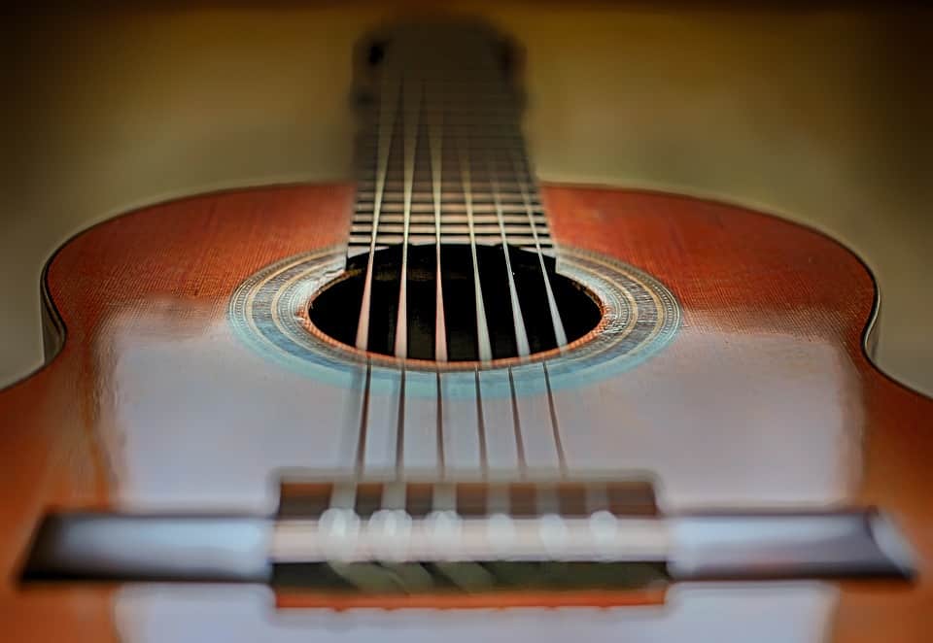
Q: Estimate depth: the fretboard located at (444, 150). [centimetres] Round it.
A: 79
